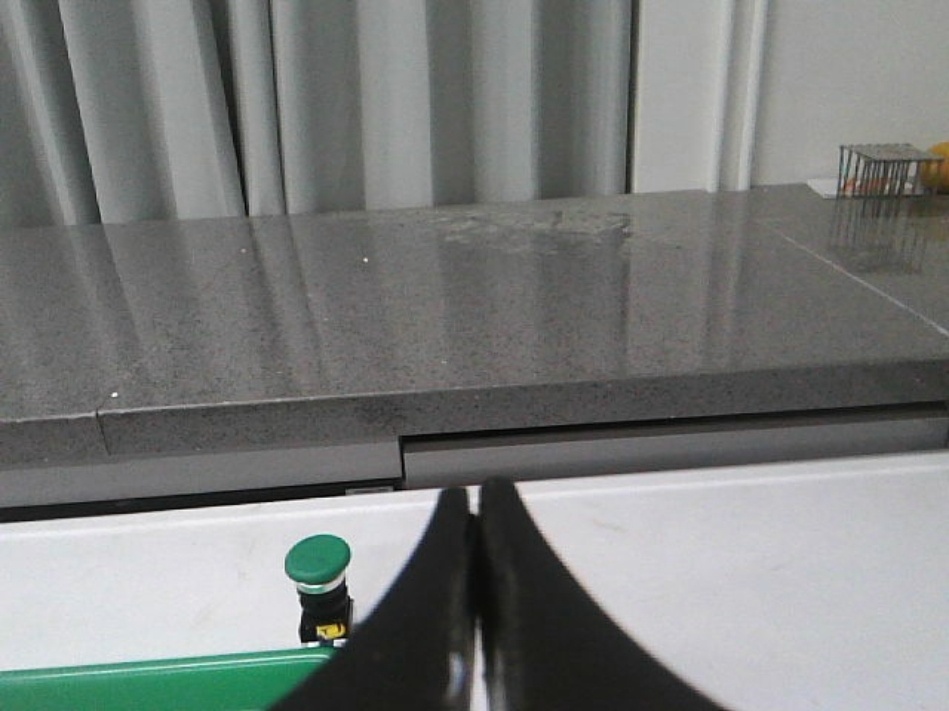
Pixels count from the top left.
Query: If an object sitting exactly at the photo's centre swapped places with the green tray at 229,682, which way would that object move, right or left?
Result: left
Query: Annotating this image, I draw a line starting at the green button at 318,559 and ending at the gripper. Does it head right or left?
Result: right
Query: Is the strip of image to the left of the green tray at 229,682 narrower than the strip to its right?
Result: yes
